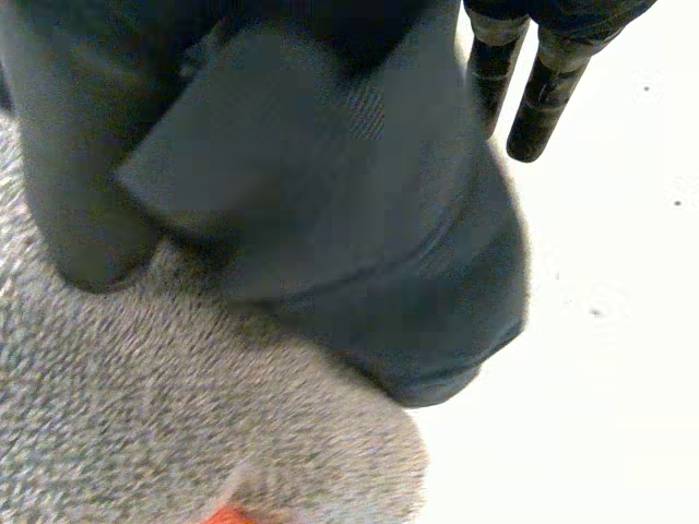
Query: What's the z-distance of the surface at (x=533, y=328) from the camera?
A) 17.6 centimetres B) 29.0 centimetres C) 47.8 centimetres
Result: C) 47.8 centimetres
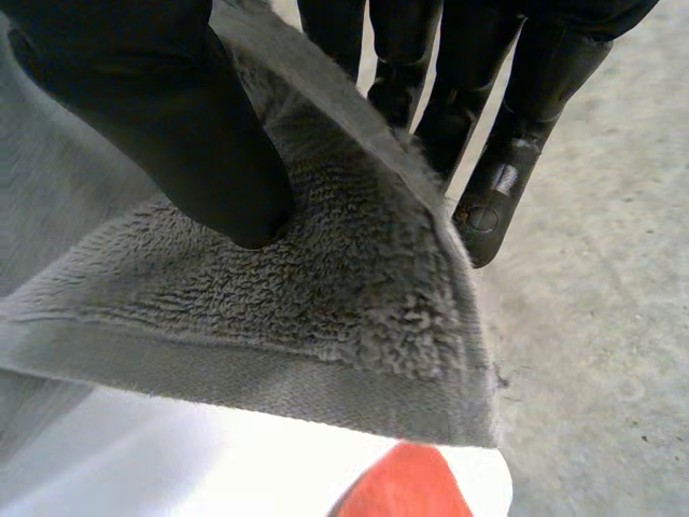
Query: What's the z-distance of the surface at (x=584, y=177) from the camera?
A) 59.9 centimetres B) 100.8 centimetres
Result: A) 59.9 centimetres
